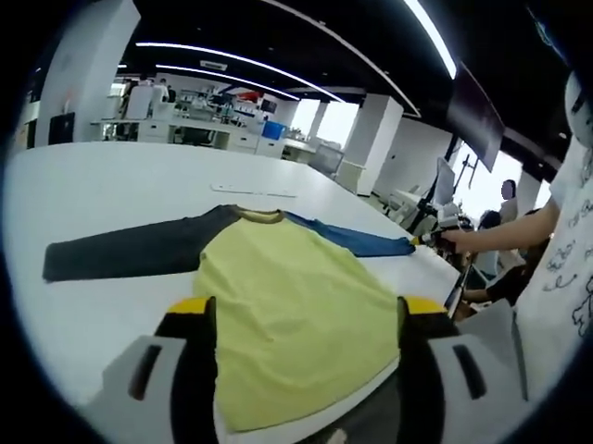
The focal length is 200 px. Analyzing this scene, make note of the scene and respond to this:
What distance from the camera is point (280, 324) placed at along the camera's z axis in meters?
0.223

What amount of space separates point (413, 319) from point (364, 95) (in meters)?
5.834

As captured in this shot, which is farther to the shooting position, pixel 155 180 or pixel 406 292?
pixel 155 180

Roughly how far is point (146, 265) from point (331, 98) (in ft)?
21.715

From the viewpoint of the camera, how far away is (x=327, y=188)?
3.183 ft

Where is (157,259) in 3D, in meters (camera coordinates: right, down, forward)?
(-0.227, 0.067, 0.230)

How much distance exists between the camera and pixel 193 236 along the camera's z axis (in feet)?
1.027

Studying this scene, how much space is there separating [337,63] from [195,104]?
4198 millimetres

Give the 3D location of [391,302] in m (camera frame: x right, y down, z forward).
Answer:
(0.166, 0.166, 0.323)

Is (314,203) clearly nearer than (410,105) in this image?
Yes

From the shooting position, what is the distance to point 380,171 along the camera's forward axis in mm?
4624

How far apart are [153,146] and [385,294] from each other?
1.123 meters

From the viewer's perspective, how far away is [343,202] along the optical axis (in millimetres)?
849

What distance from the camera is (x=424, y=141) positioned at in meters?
4.162

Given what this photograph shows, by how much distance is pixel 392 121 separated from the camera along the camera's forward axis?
4.106 m

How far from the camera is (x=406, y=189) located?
456.9 centimetres

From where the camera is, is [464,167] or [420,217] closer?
[420,217]

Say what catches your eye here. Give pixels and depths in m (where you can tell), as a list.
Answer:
- shirt (295, 319): 0.239 m
- table (102, 194)
- pale strip (255, 191): 0.607 m
- dark sleeve (130, 252)
